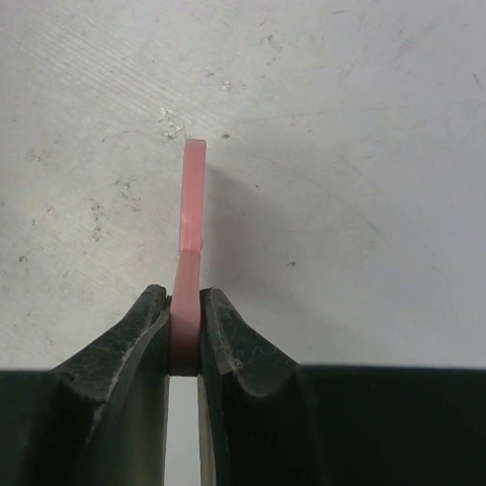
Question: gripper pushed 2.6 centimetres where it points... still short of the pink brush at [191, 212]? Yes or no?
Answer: Yes

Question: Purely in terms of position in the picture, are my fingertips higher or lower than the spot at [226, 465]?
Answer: Higher

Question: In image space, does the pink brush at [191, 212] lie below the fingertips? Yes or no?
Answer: No

